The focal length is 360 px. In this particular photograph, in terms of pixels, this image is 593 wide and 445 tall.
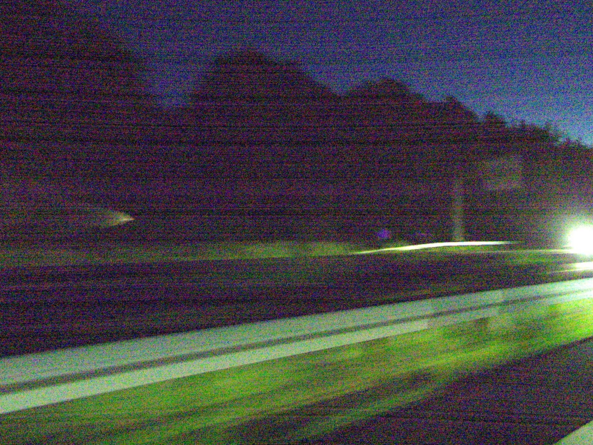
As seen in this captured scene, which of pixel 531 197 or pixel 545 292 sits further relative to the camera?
pixel 531 197

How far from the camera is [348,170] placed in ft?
109

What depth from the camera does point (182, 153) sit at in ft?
83.3

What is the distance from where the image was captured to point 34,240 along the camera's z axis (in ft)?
65.4

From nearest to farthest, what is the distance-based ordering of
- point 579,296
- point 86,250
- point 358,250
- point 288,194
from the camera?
1. point 579,296
2. point 86,250
3. point 358,250
4. point 288,194

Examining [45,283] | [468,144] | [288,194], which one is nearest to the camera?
[45,283]

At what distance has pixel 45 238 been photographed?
20.5m

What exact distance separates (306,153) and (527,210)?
35.3 m

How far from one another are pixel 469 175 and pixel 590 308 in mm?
34741

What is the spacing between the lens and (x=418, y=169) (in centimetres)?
3923

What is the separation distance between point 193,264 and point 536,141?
61346mm

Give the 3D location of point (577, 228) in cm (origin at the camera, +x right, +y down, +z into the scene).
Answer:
(4528, 101, 6136)

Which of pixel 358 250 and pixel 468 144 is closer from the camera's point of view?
pixel 358 250

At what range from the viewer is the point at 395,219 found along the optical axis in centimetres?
3772

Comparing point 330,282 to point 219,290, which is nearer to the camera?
point 330,282

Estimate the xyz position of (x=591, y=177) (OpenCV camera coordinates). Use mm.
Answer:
(47337, -6862, 61237)

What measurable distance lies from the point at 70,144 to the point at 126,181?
389cm

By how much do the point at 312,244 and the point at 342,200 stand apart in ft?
29.6

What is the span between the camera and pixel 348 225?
34.7m

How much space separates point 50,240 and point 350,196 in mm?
25073

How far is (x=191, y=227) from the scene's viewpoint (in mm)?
26284

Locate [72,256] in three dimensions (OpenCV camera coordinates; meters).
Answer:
(-11.64, 1.71, 18.39)

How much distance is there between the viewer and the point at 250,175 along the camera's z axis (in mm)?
29125
